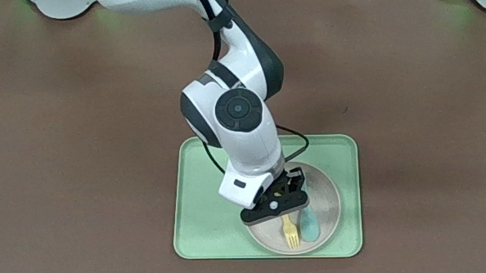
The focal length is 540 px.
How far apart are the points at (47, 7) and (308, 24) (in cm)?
61.7
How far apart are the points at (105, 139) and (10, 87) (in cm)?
27.1
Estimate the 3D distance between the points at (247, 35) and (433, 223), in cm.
55.2
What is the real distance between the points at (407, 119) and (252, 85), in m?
0.475
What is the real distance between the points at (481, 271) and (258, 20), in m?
0.749
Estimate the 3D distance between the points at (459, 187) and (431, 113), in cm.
18.2
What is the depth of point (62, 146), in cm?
119.2
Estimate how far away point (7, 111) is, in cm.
122.4
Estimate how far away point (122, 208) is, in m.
1.134
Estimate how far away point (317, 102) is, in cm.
121.5
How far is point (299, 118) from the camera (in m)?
1.199
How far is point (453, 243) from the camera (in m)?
1.092
